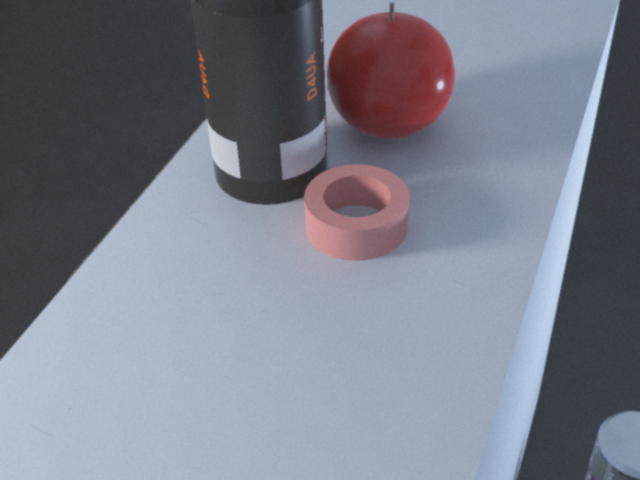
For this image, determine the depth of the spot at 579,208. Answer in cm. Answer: 112
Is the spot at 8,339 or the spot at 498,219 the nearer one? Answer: spot at 498,219
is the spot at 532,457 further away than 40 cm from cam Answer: Yes.
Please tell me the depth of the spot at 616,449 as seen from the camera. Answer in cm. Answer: 70
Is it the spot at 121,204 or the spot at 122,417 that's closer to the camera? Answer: spot at 122,417
